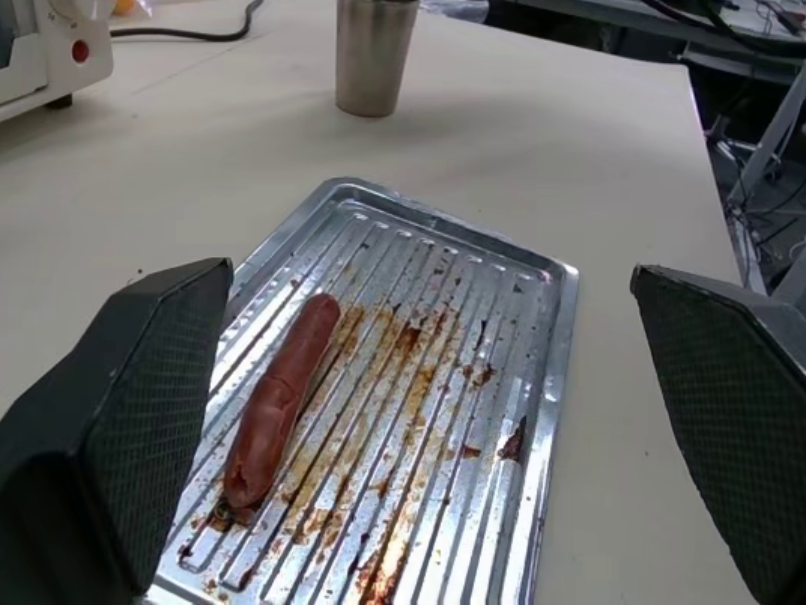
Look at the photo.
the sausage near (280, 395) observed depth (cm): 20.6
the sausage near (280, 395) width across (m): 0.018
